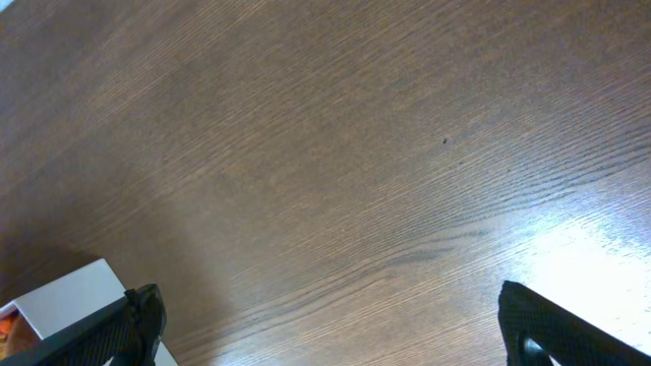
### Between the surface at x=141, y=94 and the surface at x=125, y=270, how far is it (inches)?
Looks like 8 in.

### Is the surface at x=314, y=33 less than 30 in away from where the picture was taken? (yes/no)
yes

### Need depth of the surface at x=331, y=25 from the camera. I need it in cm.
Roughly 29 cm from the viewpoint.

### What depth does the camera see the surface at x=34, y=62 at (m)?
I'd say 0.34 m.

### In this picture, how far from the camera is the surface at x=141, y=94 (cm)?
Looks like 33 cm.

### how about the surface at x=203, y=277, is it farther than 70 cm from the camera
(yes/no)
no

